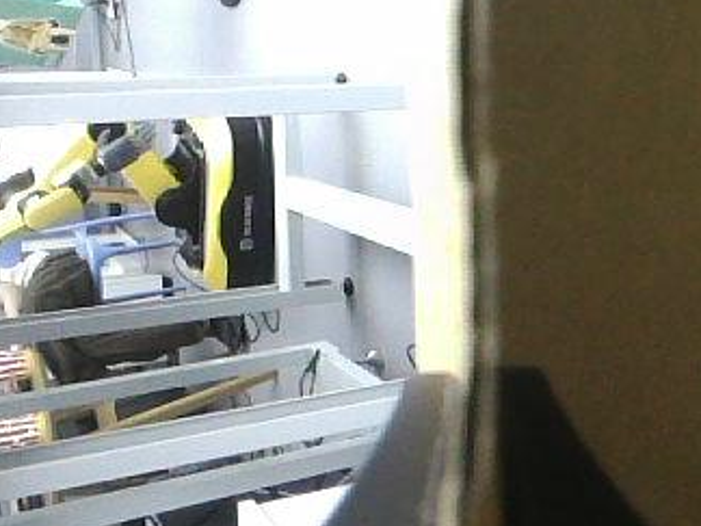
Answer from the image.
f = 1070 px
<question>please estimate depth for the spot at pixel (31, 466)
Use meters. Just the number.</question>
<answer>1.34</answer>
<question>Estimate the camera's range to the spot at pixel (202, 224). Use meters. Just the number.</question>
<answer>2.39</answer>
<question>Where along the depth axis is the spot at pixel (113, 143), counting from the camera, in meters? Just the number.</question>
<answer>2.47</answer>
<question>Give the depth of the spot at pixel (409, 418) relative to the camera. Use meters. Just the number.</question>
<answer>0.10</answer>
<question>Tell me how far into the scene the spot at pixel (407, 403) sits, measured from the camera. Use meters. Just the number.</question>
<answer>0.11</answer>
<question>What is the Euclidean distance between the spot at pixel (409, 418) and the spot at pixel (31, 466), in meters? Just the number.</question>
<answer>1.31</answer>
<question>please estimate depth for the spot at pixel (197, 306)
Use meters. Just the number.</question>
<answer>2.09</answer>
